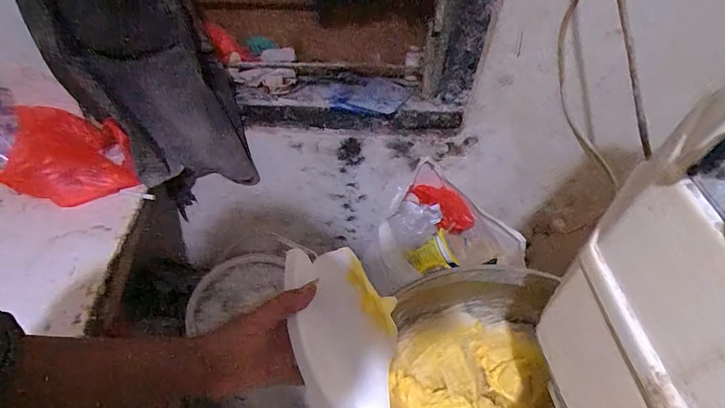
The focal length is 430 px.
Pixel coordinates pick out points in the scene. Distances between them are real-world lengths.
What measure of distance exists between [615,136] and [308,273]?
828 mm

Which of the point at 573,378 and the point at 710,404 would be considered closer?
the point at 710,404

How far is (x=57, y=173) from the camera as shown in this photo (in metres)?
0.754

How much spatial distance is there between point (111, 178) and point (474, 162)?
722mm

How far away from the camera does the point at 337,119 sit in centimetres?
87.0

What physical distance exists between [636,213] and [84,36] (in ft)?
2.562

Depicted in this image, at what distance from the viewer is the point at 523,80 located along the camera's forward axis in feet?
2.639

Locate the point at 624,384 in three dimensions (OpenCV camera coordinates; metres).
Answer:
(0.194, 0.134, 0.317)

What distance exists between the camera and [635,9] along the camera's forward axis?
0.708 metres

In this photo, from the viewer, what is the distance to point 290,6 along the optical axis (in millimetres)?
757

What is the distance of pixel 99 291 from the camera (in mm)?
639

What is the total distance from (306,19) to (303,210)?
42.7 cm

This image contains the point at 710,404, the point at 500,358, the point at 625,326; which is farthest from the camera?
the point at 500,358

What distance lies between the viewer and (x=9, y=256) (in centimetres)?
67.4

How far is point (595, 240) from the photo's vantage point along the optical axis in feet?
1.153

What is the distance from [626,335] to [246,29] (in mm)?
866

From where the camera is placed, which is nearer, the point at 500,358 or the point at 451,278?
the point at 451,278

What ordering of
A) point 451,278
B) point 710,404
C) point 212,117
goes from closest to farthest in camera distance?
point 710,404 < point 451,278 < point 212,117

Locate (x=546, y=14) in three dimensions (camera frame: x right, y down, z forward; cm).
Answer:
(30.7, -31.7, 71.4)

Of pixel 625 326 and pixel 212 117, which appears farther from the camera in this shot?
pixel 212 117

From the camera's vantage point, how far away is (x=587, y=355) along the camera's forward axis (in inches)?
14.42

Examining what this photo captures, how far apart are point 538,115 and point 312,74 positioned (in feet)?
1.501

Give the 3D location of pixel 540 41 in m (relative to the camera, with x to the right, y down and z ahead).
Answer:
(0.312, -0.284, 0.750)
